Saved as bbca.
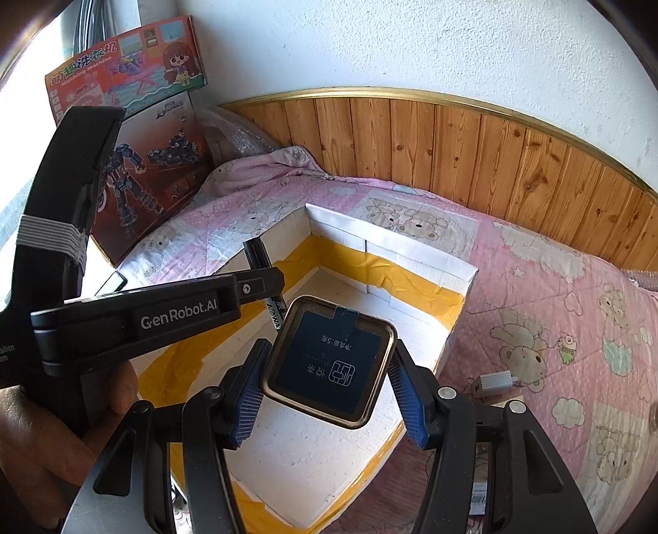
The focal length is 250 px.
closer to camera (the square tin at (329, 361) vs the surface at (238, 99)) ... The square tin at (329, 361)
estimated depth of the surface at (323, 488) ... 195 mm
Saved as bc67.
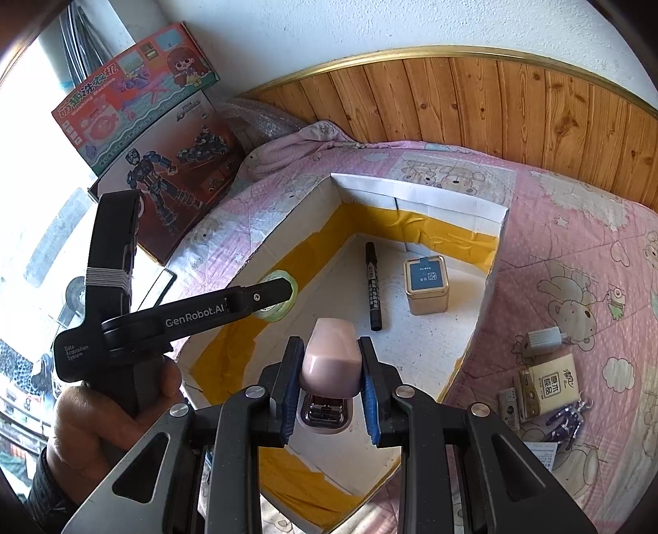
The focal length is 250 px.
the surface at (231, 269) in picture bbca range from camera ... 263 mm
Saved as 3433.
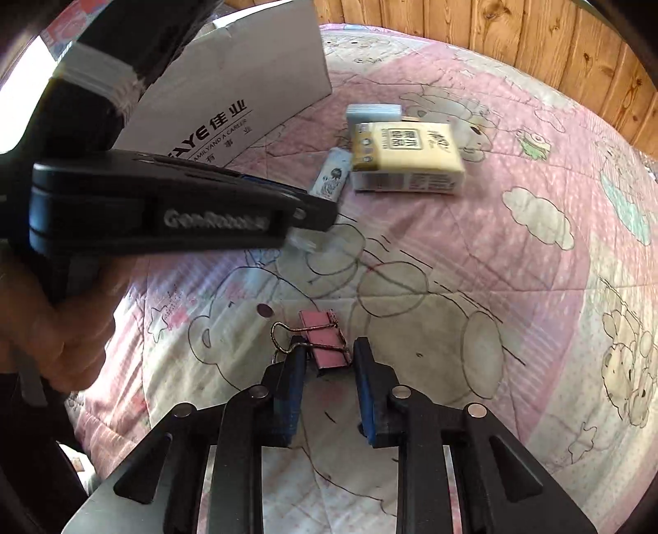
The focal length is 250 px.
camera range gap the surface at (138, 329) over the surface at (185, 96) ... 31 mm
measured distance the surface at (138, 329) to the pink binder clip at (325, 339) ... 152 mm
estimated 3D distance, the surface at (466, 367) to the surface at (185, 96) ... 252 mm
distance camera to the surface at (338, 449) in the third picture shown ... 110 mm
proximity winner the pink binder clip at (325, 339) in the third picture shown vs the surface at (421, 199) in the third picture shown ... The pink binder clip at (325, 339) in the third picture shown
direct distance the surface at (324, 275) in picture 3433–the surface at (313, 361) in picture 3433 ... 51 mm
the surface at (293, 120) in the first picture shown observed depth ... 550 mm
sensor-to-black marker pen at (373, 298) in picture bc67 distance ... 311 mm
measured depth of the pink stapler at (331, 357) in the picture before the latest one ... 96 mm
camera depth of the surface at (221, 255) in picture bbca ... 464 mm
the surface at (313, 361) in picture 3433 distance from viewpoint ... 118 mm
